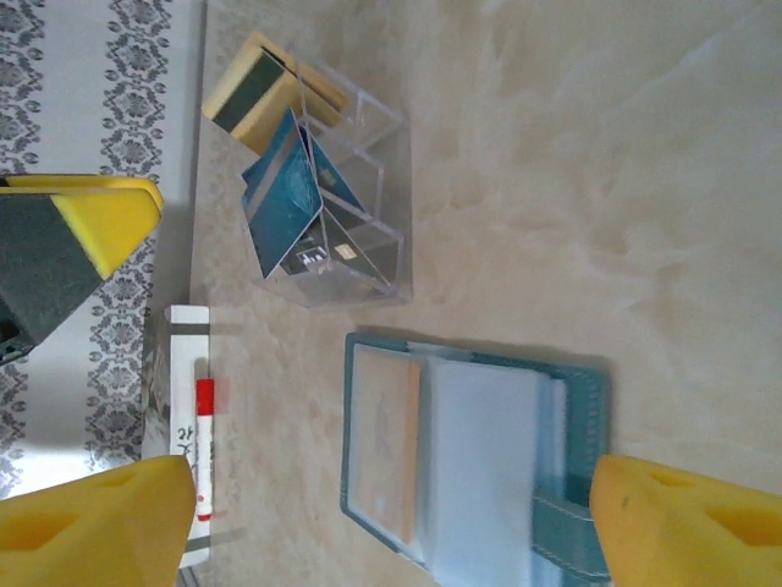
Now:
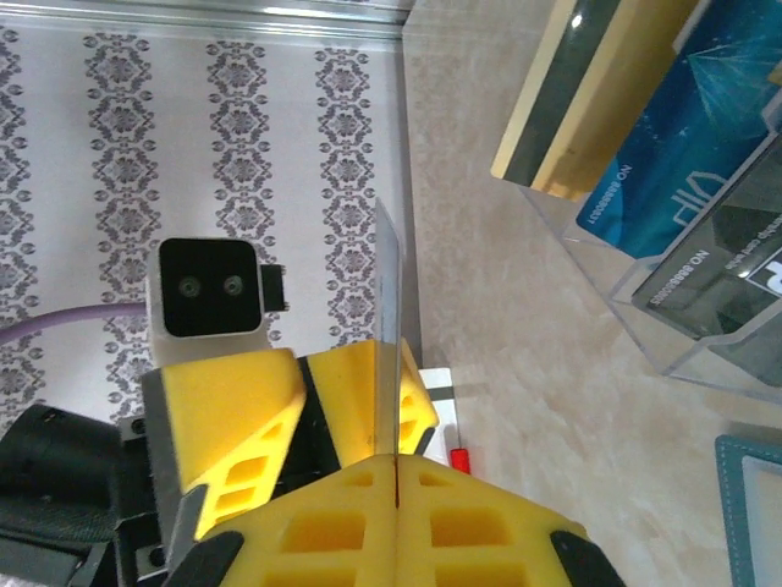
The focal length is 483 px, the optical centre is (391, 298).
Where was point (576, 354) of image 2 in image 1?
[289, 286]
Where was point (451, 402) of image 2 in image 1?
[205, 338]
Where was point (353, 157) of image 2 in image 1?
[143, 93]
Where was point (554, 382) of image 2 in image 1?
[275, 310]
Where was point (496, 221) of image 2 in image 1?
hidden
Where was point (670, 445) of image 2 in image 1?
[329, 348]
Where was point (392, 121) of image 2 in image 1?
[191, 68]
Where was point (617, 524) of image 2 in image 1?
[298, 413]
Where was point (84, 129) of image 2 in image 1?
out of view
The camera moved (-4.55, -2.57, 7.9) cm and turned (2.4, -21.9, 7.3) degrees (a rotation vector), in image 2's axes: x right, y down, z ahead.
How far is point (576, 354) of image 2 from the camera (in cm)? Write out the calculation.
Same point in image 1: (289, 286)
Lens distortion: small
Corrected for the turn = (289, 286) rotated by (-2.4, 21.9, -7.3) degrees = (476, 308)
Disparity in x = 476 - 576 = -100 px
Pixels from centre = 476 - 391 = 85 px
Depth = (focal length * move right - pixels from centre * move ahead) / disparity = (483 * (-4.55) - 85 * 7.9) / (-100) = (-2197.65 - 671.5) / (-100) = -2869.15 / (-100) = 28.7 cm
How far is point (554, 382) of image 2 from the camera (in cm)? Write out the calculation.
Same point in image 1: (275, 310)
Lens distortion: small
Corrected for the turn = (275, 310) rotated by (-2.4, 21.9, -7.3) degrees = (466, 333)
Disparity in x = 466 - 554 = -88 px
Pixels from centre = 466 - 391 = 75 px
Depth = (focal length * move right - pixels from centre * move ahead) / disparity = (483 * (-4.55) - 75 * 7.9) / (-88) = (-2197.65 - 592.5) / (-88) = -2790.15 / (-88) = 31.7 cm
